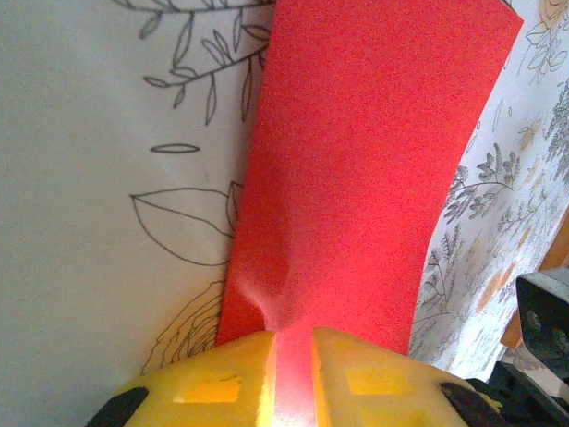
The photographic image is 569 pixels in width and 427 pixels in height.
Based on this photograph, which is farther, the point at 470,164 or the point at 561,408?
the point at 561,408

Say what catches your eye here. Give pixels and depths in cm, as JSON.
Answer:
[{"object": "puckered sheet", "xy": [367, 149], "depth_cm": 8.6}]

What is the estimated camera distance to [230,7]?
52 millimetres

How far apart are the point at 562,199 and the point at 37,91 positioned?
1.408 ft

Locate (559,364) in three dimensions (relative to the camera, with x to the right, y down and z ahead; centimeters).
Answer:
(12.2, 6.7, 15.8)

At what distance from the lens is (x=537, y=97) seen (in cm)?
16.4

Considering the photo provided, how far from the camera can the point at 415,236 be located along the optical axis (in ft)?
0.408

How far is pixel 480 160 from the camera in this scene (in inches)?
5.79

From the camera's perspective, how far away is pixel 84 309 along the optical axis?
55 millimetres

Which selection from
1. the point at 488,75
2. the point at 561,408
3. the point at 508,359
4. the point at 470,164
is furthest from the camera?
the point at 508,359

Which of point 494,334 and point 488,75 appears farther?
point 494,334

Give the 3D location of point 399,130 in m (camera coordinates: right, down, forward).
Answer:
(0.030, -0.021, 0.092)

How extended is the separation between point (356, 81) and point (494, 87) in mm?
81

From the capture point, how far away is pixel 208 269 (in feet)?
0.227

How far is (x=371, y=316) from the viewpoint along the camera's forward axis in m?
0.126

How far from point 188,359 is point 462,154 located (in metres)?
0.111

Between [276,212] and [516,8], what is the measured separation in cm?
10.7

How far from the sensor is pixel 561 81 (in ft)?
0.593
